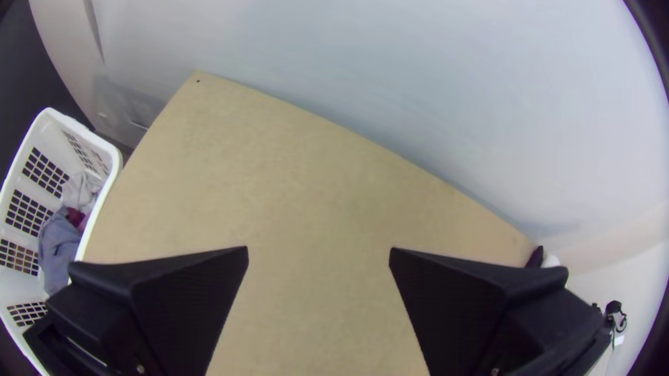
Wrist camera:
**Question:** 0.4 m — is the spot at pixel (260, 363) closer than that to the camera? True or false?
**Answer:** true

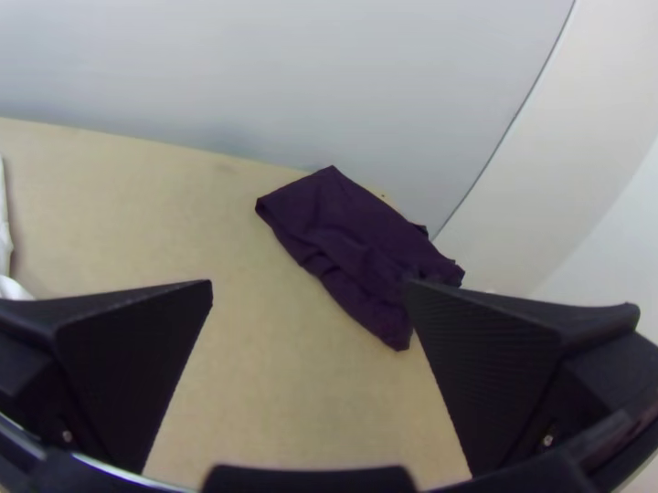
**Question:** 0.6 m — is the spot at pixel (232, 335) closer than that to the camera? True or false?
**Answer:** true

